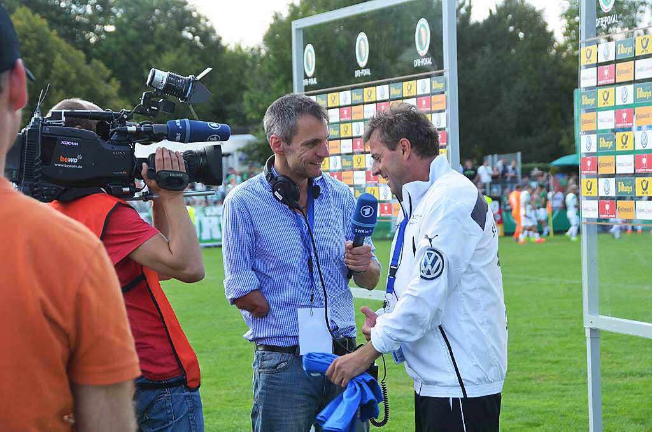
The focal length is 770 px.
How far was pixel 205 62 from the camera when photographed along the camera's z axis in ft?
194

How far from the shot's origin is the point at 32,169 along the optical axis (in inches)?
106

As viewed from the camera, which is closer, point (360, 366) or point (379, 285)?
point (360, 366)

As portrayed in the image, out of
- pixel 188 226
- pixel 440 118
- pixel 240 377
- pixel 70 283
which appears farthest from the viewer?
pixel 240 377

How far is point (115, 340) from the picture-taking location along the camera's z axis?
1.50m

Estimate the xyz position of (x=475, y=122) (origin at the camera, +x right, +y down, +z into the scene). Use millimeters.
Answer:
(10107, -6287, 51906)

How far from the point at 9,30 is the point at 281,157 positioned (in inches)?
99.8

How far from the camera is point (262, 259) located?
3.91 meters

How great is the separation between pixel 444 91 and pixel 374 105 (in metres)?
0.95

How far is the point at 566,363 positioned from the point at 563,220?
21.8 meters

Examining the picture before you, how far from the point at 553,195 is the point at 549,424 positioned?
2455 cm

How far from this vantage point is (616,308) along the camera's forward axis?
5.23 metres

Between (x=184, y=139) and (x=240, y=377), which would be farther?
(x=240, y=377)

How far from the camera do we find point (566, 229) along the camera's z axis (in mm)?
30016

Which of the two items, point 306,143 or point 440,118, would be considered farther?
point 440,118

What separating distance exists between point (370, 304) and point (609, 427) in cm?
713

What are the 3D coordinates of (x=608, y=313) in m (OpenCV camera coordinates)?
(1.93, 0.66, 5.25)

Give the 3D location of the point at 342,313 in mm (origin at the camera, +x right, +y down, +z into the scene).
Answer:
(84, 507, 3994)

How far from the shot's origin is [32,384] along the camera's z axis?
1462 millimetres

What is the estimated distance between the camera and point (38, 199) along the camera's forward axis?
8.98 ft

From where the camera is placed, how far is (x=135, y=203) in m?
27.0

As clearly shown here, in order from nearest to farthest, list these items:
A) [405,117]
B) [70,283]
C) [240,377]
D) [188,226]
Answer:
[70,283], [188,226], [405,117], [240,377]

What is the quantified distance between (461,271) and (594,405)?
2643 mm
